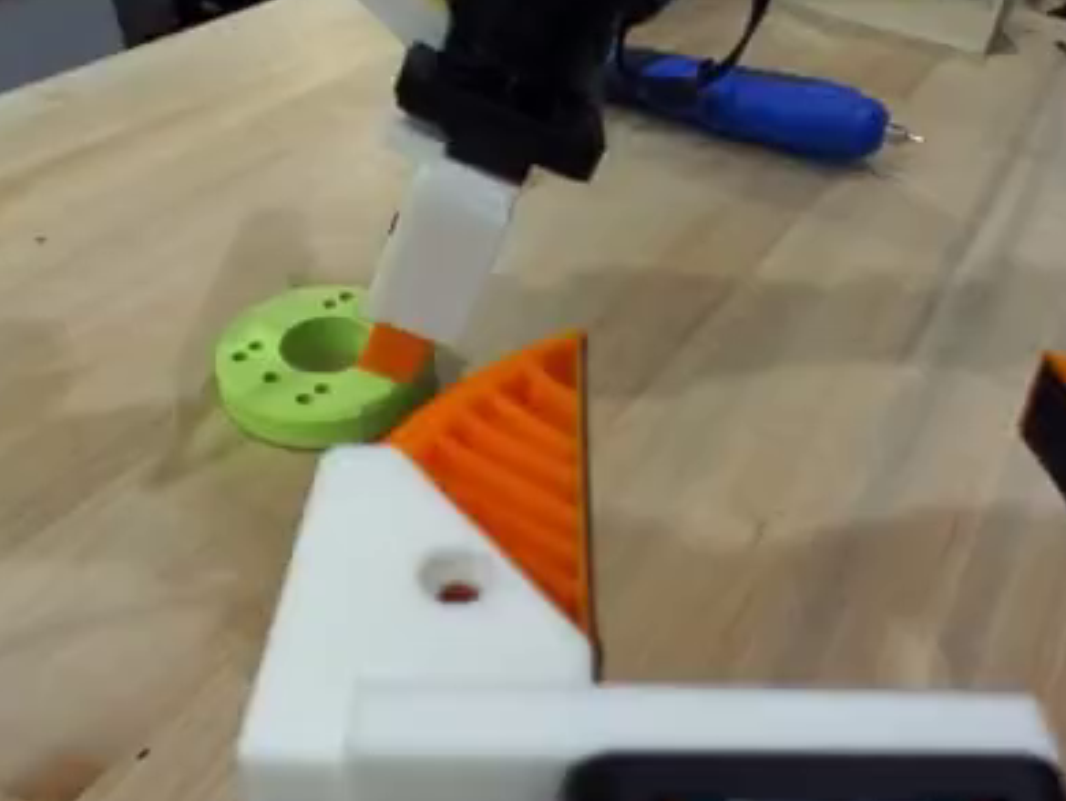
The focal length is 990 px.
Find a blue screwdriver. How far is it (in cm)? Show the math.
Location: (796, 113)
Edge pixels: (754, 144), (772, 72)
Size in the image = sqrt((772 - 754)^2 + (144 - 72)^2) = 74 px
True size: about 4.5 cm
Distance from the camera = focal length * true size / size in the image = 990 * 4.5 / 74 = 60.2 cm
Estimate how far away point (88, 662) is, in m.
0.314
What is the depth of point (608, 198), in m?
0.570
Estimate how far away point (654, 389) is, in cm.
44.0
